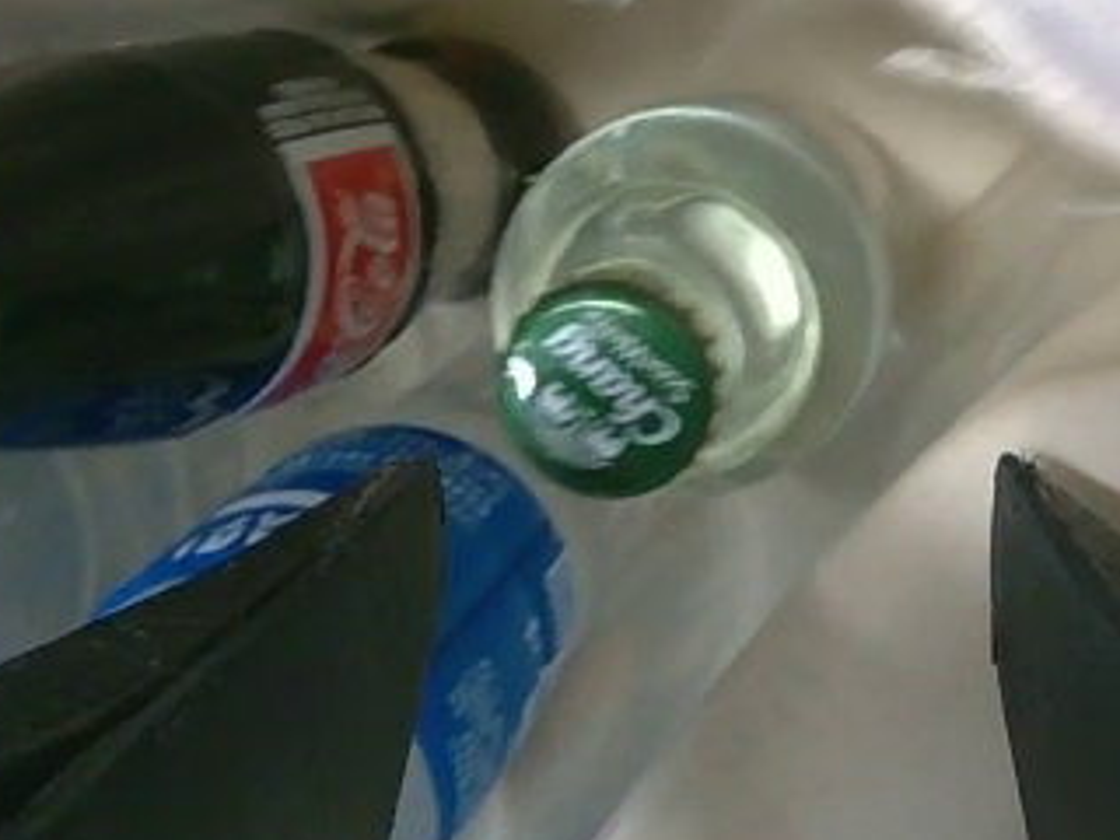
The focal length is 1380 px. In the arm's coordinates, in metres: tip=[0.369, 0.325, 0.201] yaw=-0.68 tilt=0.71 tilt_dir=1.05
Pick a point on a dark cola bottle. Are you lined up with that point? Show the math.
Dark cola bottle: at (103, 243)
Going straight down, the gripper lands at: (778, 377)
Offset right in the image ≈ -0.073 m
Offset up in the image ≈ 0.025 m
Image right, in the arm's axes = (cos(yaw), sin(yaw)) = (cos(-0.68), sin(-0.68)) = (0.778, -0.629)
Image up, in the arm's axes = (-sin(yaw), cos(yaw)) = (0.629, 0.778)
Move = offset right × image right + offset up × image up = -0.073 × (0.778, -0.629) + 0.025 × (0.629, 0.778) = (-0.041, 0.065) m
New position = tip + move = (0.369, 0.325) + (-0.041, 0.065) = (0.328, 0.390) m
Length of the move = √((-0.041)² + 0.065²) = 0.077 m
Lined up (within 0.02 m)? 0.077 ≥ 0.02, so no
